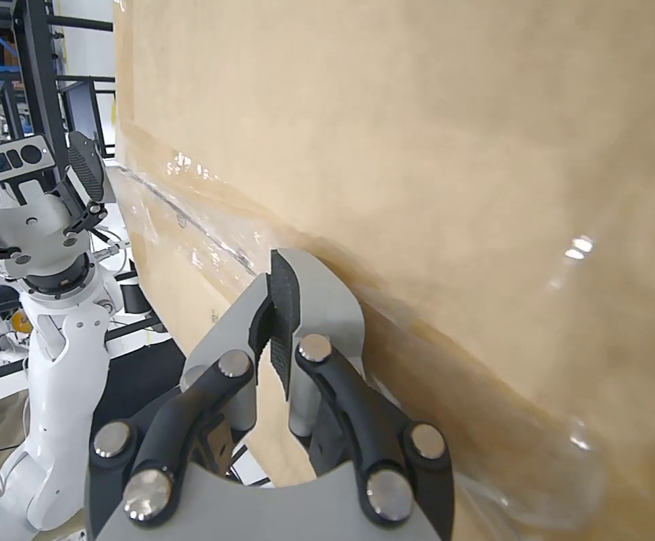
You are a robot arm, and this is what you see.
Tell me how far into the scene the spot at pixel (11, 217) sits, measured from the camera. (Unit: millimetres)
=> Roughly 222 millimetres.
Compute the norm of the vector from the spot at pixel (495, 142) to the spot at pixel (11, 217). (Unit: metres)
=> Somewhere around 0.323 metres.
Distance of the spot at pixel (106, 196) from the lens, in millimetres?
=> About 235 millimetres from the camera.
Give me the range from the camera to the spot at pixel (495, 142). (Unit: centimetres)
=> About 8.0 centimetres.
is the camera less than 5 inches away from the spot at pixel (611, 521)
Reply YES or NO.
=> YES
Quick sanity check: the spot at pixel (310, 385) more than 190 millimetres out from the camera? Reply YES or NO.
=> NO
